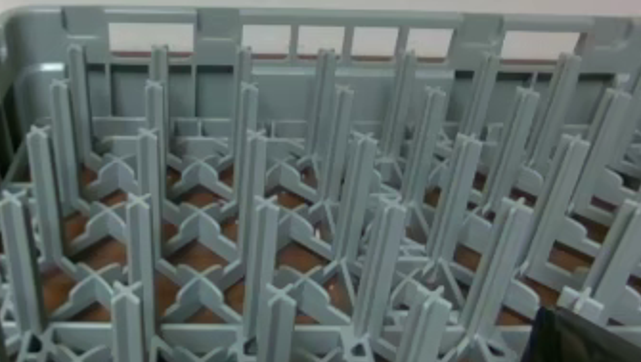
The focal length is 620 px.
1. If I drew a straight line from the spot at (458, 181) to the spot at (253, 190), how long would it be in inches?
4.1 in
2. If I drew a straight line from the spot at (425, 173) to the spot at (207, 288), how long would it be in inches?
6.4 in
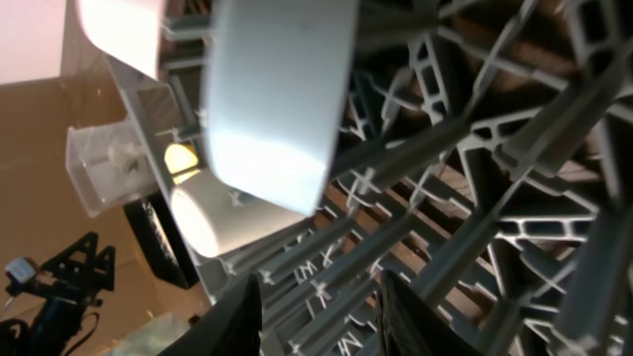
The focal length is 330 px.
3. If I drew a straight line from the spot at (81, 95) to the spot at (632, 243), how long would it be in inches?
41.7 in
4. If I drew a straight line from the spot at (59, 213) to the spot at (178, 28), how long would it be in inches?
41.4 in
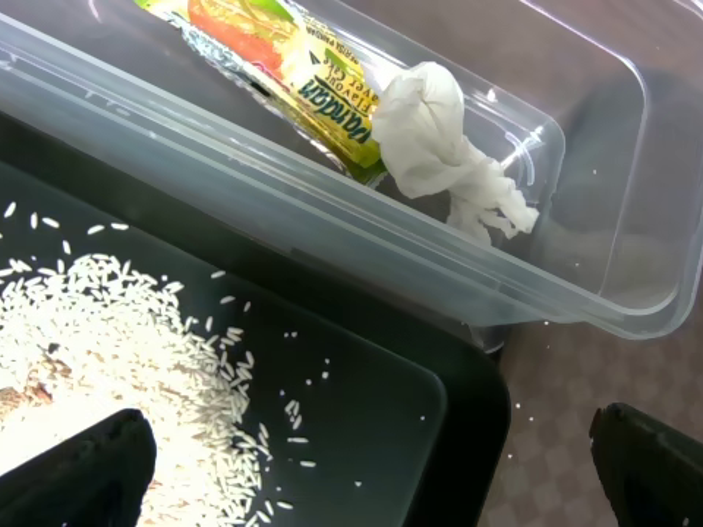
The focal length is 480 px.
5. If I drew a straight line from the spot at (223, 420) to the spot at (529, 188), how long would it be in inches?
7.3 in
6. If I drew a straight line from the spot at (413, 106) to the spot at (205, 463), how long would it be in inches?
6.6 in
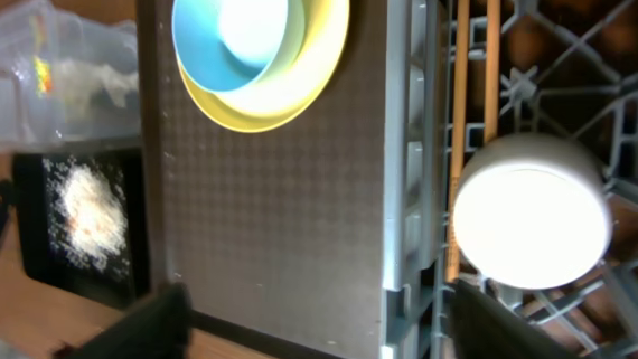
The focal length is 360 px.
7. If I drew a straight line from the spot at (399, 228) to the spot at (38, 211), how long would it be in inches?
23.3 in
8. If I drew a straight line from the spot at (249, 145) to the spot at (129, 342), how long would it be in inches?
11.4 in
